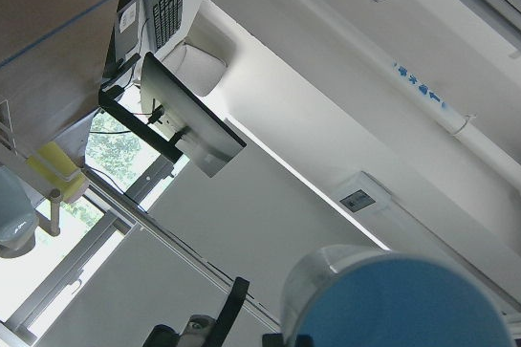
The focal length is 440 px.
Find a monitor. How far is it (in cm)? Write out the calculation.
Location: (198, 133)
Endpoints: (141, 78), (228, 162)
Apparent size = sqrt((228 - 141)**2 + (162 - 78)**2) = 121 px
Real size ~ 31.4 cm
Distance from the camera = focal length * real size / apparent size = 440 * 31.4 / 121 = 114.2 cm
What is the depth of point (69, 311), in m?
2.21
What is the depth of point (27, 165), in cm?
62.8
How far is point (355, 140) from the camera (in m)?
2.51
